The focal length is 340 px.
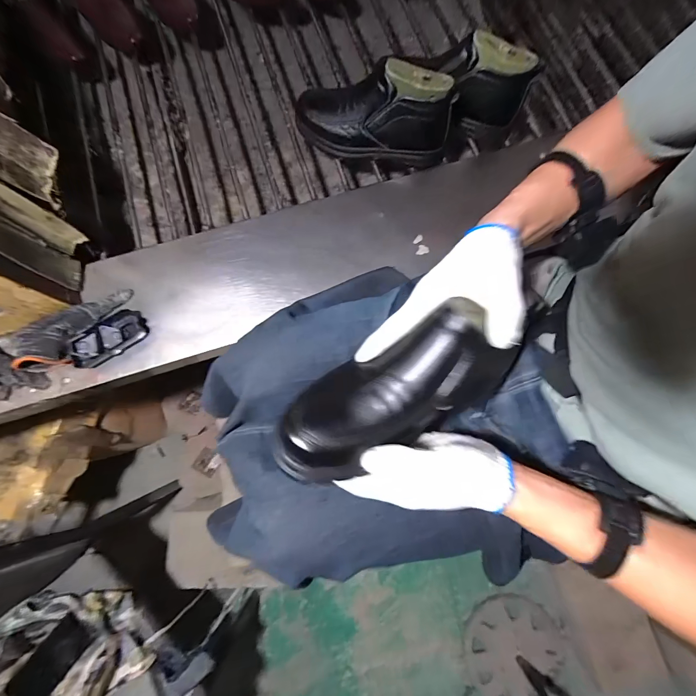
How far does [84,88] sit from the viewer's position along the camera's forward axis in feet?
2.470

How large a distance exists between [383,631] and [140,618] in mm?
715

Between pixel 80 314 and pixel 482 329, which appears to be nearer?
pixel 482 329

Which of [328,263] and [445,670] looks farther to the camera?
[445,670]

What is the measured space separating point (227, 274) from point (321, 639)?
3.667 ft

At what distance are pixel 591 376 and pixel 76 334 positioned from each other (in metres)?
0.683

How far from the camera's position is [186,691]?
0.633 metres

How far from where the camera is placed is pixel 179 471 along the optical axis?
3.678 feet

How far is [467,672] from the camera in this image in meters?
0.998

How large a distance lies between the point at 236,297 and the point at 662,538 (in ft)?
1.897

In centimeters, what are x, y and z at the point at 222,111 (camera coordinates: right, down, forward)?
(-31.3, -58.9, 83.7)

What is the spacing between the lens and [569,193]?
346 millimetres

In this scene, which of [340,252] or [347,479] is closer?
[347,479]

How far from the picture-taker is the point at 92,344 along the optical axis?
0.525m

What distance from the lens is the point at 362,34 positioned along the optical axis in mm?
827

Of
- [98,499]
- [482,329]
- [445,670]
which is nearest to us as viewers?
[482,329]

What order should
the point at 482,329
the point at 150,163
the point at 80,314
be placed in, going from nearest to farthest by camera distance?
the point at 482,329 → the point at 80,314 → the point at 150,163

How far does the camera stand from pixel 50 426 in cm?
76.1

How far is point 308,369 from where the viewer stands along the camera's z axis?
15.99 inches

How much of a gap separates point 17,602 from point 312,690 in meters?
0.831

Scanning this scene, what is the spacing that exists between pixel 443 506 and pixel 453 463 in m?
0.040

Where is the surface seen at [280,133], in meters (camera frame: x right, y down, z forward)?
(-0.160, -0.511, 0.800)

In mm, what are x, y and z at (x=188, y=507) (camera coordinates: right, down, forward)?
(-501, 503, 1058)
